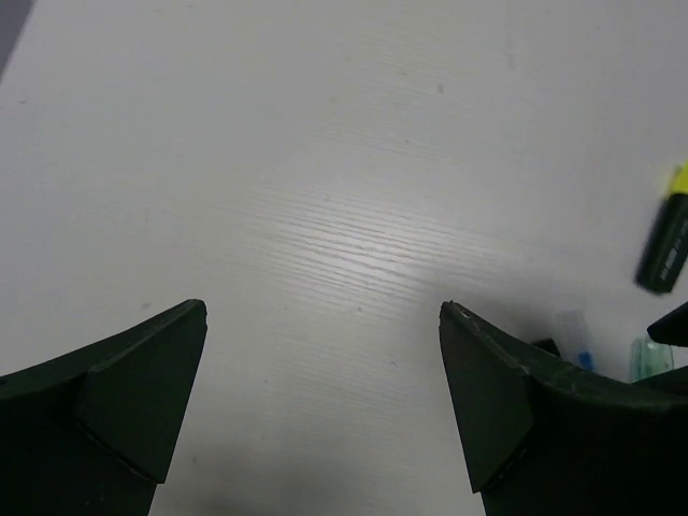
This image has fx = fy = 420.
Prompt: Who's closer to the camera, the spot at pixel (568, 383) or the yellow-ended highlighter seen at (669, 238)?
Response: the spot at pixel (568, 383)

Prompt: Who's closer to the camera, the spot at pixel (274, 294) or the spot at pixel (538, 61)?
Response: the spot at pixel (274, 294)

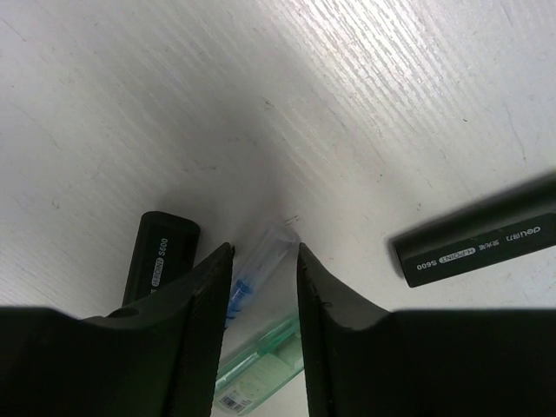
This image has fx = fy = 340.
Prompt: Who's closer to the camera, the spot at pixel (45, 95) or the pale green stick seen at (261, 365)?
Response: the spot at pixel (45, 95)

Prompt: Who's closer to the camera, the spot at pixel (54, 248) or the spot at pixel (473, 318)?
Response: the spot at pixel (473, 318)

